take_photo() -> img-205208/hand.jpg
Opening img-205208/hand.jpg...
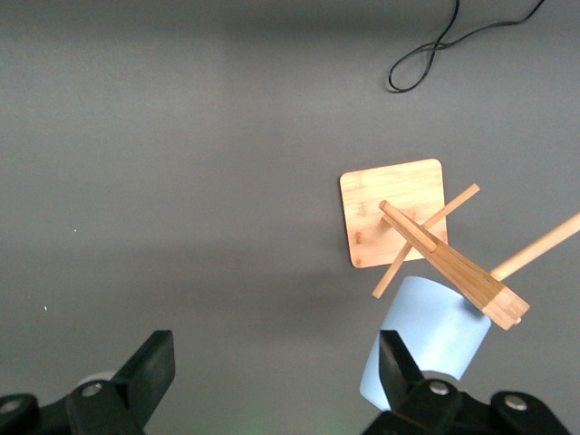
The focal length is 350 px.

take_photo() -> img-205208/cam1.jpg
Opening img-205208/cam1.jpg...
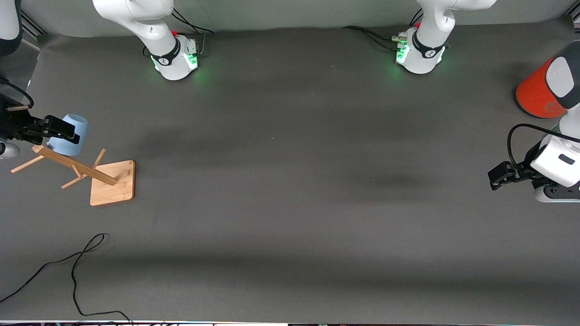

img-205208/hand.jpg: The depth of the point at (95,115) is 22 inches.
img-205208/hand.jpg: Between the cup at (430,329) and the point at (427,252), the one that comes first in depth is the cup at (430,329).
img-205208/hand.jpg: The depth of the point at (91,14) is 21 inches.
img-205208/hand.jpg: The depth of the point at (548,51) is 21 inches.
